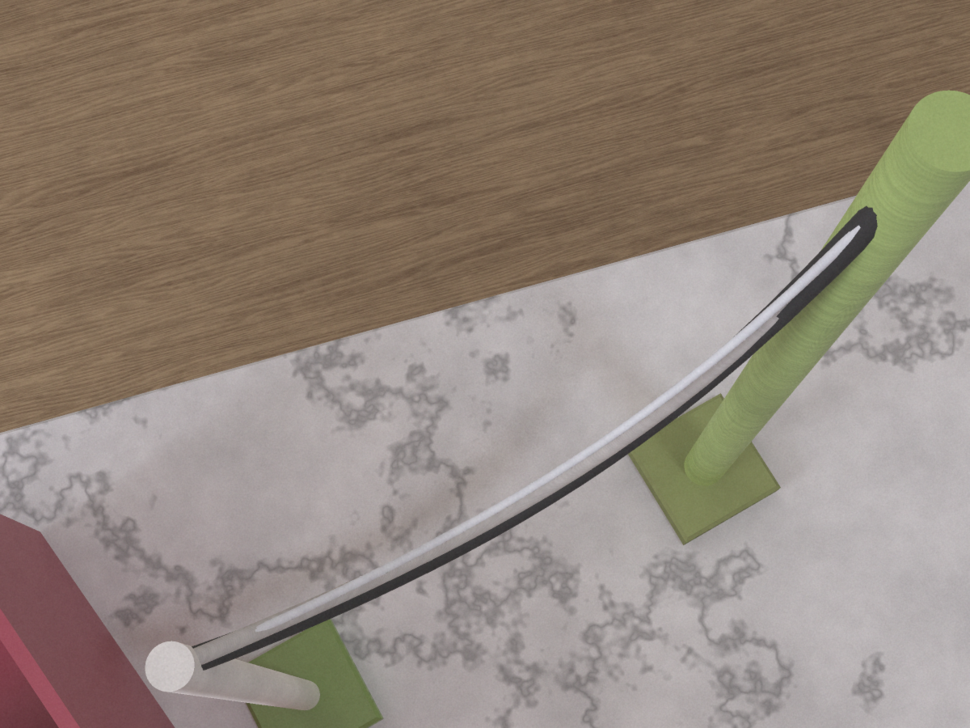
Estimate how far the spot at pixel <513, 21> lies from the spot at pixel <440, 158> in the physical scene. 0.21 m
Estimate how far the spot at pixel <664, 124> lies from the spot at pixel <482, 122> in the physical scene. 0.23 m
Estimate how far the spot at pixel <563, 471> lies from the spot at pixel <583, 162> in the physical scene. 1.23 m
